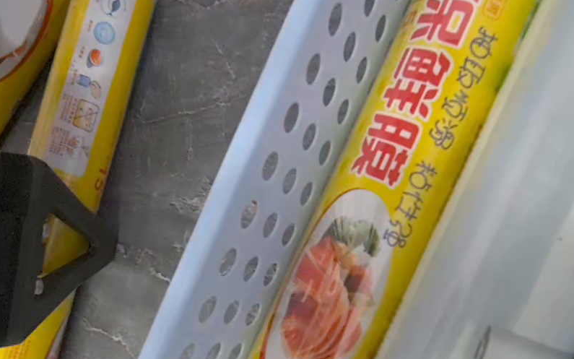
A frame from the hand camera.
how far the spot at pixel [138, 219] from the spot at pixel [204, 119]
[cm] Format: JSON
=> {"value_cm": 5.6}
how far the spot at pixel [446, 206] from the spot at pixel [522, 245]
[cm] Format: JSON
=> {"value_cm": 2.7}
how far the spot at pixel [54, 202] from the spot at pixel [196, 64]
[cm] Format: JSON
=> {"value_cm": 10.1}
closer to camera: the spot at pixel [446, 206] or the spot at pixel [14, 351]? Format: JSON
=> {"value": "spot at pixel [446, 206]"}
